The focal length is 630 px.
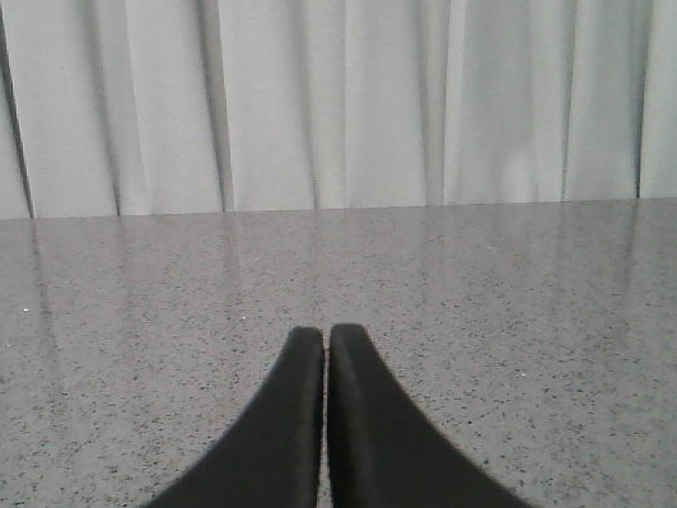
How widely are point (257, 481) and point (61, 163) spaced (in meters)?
0.788

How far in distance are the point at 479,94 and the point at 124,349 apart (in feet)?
1.631

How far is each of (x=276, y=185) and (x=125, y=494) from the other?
0.504m

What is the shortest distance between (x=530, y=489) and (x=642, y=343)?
17.9 centimetres

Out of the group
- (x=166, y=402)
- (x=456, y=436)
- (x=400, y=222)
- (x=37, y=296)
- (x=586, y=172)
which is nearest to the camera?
(x=456, y=436)

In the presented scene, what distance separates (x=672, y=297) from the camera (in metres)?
0.508

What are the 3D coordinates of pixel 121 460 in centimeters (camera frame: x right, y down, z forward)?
(-11.6, 11.0, 34.5)

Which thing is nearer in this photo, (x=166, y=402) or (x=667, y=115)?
(x=166, y=402)

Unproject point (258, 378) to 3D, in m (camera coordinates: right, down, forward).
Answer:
(-0.052, 0.081, 0.417)

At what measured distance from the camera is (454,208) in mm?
767

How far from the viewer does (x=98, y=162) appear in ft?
2.536

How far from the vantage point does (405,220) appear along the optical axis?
728mm

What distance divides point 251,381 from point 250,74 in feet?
1.436

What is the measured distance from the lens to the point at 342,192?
78.7cm

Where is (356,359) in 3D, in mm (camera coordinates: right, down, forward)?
(3, 17, 101)

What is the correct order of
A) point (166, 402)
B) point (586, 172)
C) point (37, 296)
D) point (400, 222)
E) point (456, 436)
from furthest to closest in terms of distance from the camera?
point (586, 172) → point (400, 222) → point (37, 296) → point (166, 402) → point (456, 436)

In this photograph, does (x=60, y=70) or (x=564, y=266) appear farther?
(x=60, y=70)

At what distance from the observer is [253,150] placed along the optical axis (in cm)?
76.3

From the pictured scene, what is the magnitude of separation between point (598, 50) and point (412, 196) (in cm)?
27.2

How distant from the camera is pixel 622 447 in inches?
13.31

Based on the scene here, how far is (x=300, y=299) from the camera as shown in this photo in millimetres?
534

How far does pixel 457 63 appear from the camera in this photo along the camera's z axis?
720mm

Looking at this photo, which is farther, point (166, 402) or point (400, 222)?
point (400, 222)
